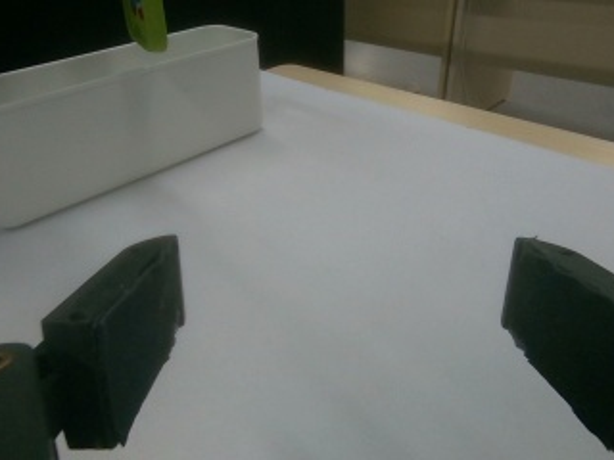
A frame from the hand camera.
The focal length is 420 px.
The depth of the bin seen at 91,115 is 326 millimeters.
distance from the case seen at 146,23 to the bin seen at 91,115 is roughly 87 millimeters
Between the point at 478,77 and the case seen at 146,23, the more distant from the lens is the point at 478,77.
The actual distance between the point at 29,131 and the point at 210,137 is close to 150 millimeters.
